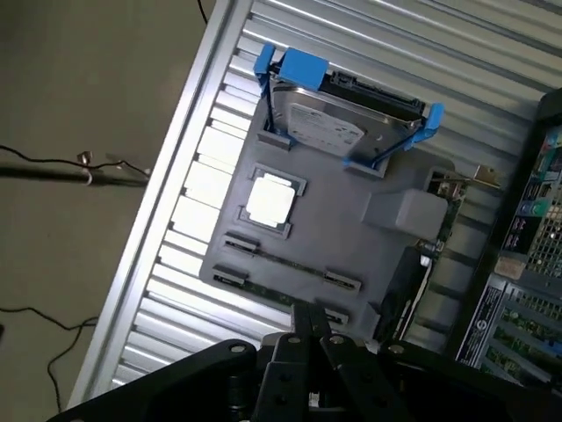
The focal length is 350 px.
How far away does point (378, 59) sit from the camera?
0.363m

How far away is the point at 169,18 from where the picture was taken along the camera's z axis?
1210mm

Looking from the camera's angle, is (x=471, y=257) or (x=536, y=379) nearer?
(x=536, y=379)

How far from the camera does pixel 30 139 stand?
1241 mm

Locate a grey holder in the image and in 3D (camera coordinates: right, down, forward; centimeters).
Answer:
(350, 238), at (7.3, 2.5, 36.1)

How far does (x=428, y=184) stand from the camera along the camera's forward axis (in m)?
0.322

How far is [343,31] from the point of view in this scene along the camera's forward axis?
0.364 m

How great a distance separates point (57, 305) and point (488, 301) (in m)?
1.365

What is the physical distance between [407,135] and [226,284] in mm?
231

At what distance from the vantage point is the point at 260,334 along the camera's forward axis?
1.217 ft

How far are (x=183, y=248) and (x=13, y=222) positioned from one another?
121.7 cm

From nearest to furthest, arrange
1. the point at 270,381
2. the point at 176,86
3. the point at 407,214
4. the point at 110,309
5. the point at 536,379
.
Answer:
the point at 270,381, the point at 407,214, the point at 536,379, the point at 110,309, the point at 176,86

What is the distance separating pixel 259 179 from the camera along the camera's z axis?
34.8 centimetres

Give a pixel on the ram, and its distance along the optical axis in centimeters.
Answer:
(286,262), 36.0 centimeters

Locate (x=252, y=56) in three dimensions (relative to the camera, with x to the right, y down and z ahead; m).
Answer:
(-0.030, -0.170, 0.371)

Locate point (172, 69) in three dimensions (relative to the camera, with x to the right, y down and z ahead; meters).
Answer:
(-0.381, -0.512, 1.213)

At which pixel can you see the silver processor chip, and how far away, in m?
[270,201], 0.348 m

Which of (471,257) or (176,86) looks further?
(176,86)

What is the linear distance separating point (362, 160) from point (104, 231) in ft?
3.726

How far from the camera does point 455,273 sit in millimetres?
368
